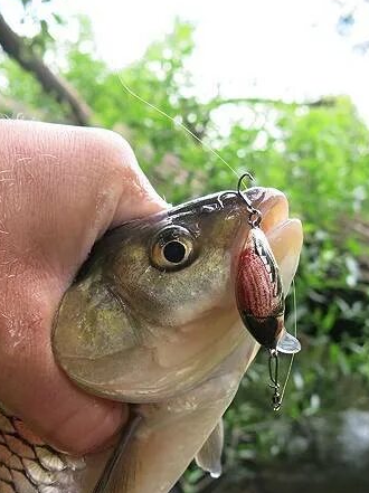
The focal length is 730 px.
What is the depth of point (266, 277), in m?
0.19
